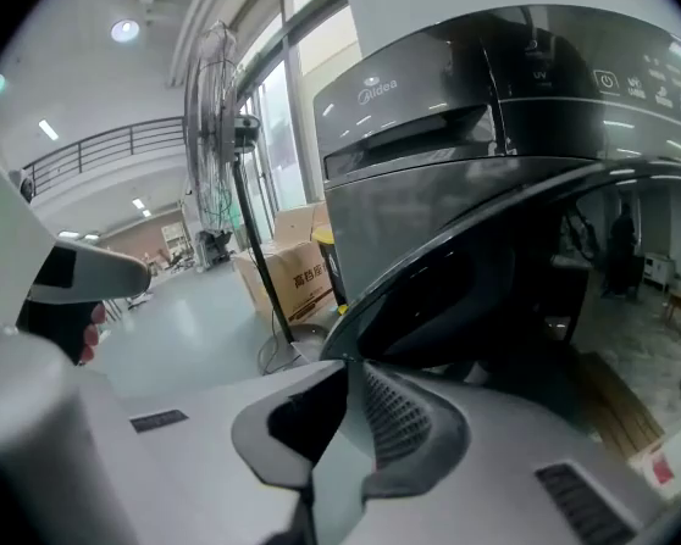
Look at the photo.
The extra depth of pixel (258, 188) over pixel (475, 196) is 226.3 centimetres.
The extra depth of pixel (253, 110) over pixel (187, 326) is 39.2 centimetres.
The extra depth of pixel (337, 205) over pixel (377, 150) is 7.0 centimetres.
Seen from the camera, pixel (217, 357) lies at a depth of 108.7 centimetres.
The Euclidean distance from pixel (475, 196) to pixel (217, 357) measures 150.0 centimetres.
